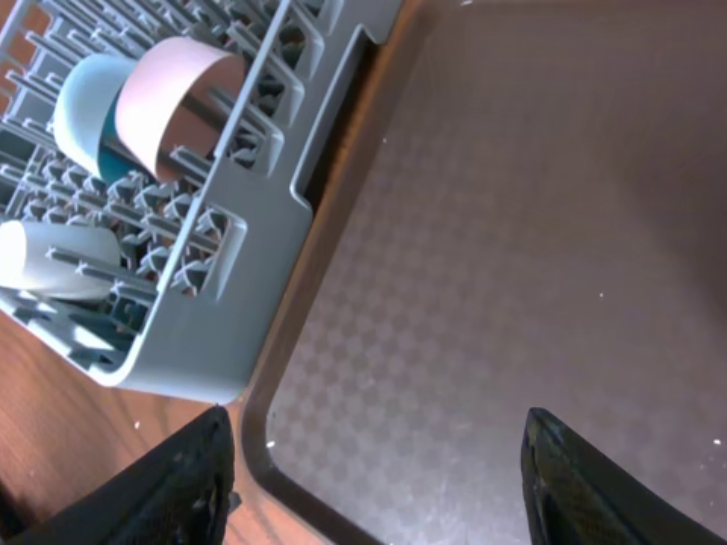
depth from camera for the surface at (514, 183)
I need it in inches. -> 12.4 inches
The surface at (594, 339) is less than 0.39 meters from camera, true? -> yep
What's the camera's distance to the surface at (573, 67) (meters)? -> 0.317 meters
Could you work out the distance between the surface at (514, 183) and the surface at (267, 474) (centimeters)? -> 26.0 centimeters
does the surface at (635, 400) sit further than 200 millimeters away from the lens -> yep
